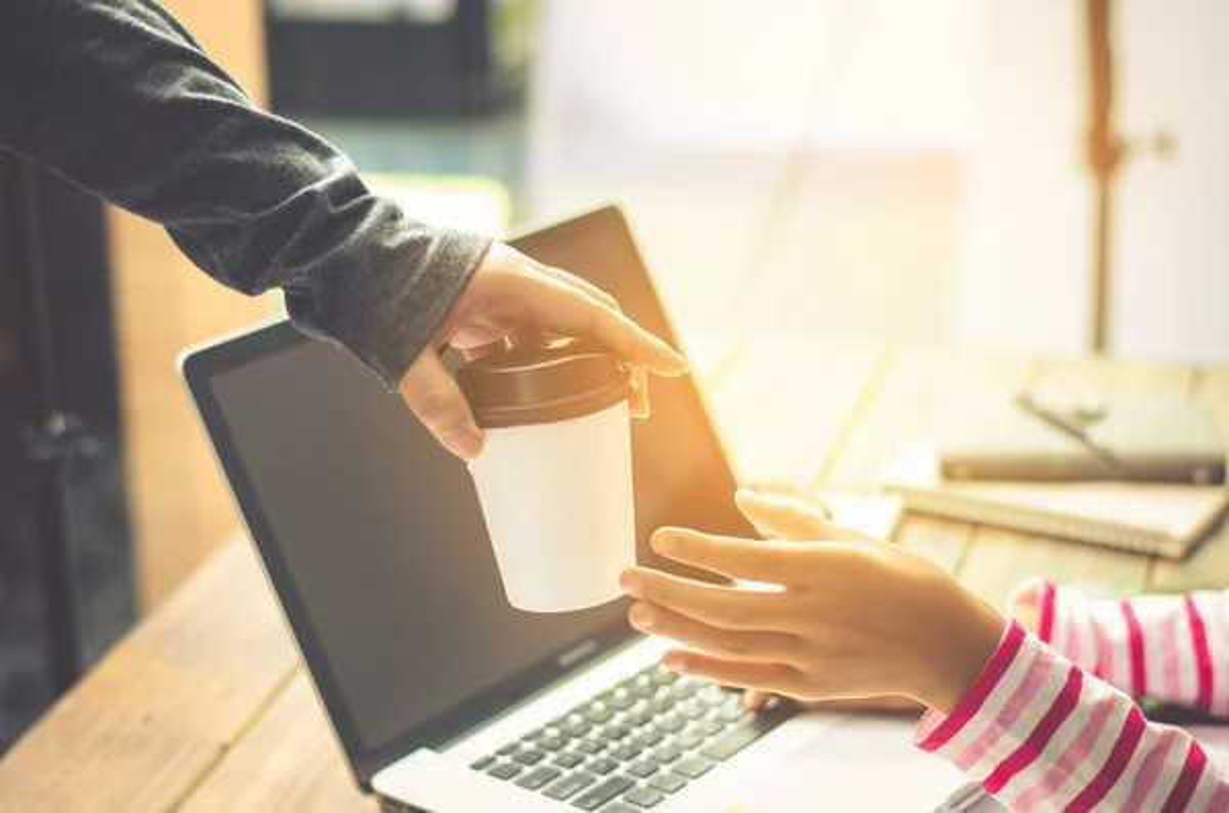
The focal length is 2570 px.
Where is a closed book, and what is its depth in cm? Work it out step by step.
Location: (1072, 457)
Opposite edges: (939, 441), (1223, 445)
Size in the image = √((1223 - 939)² + (445 - 441)²) = 284 px
Real size ≈ 21.2 cm
Depth = focal length · real size / size in the image = 2570 · 21.2 / 284 = 191.8 cm
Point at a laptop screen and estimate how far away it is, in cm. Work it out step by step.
Location: (422, 521)
Opposite edges: (275, 582), (701, 402)
Size in the image = √((701 - 275)² + (582 - 402)²) = 462 px
Real size ≈ 27.5 cm
Depth = focal length · real size / size in the image = 2570 · 27.5 / 462 = 153.0 cm
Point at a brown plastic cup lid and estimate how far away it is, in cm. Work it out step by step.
Location: (543, 383)
Opposite edges: (461, 390), (629, 375)
Size in the image = √((629 - 461)² + (390 - 375)²) = 169 px
Real size ≈ 8.5 cm
Depth = focal length · real size / size in the image = 2570 · 8.5 / 169 = 129.3 cm
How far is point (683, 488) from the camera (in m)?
1.69
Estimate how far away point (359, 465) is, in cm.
152.9
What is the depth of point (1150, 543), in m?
1.80
